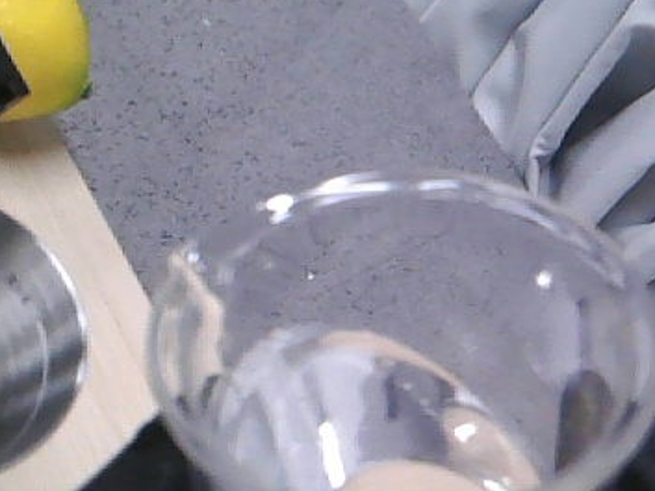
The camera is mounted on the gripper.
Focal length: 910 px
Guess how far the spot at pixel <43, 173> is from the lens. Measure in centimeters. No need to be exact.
34 cm

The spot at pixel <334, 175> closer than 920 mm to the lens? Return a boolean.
True

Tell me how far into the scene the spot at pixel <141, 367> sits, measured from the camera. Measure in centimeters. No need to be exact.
33 cm

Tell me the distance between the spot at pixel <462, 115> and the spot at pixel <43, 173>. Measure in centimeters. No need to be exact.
32 cm

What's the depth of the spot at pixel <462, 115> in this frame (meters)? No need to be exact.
0.59 m

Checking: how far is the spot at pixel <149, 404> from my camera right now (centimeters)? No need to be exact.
32 cm

